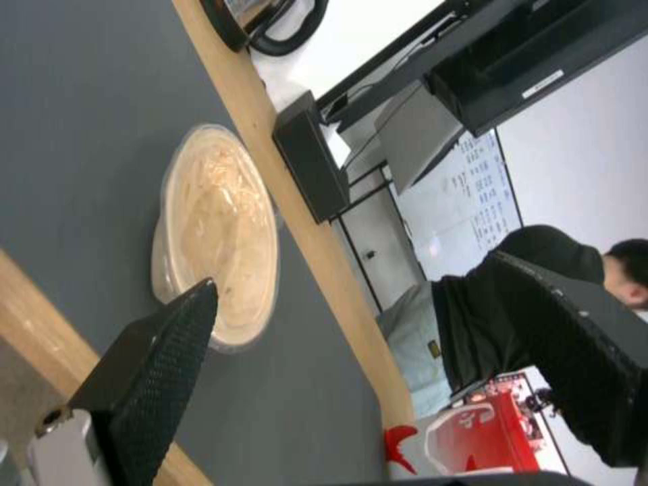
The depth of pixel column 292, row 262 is 59 centimetres.
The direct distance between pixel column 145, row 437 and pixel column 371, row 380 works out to 77 centimetres.
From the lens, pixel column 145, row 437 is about 8 centimetres away.
